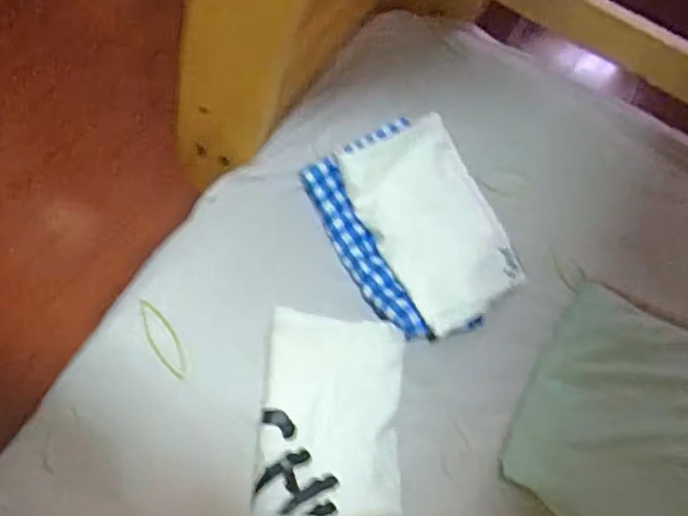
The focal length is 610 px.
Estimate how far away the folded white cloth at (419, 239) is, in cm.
67.1
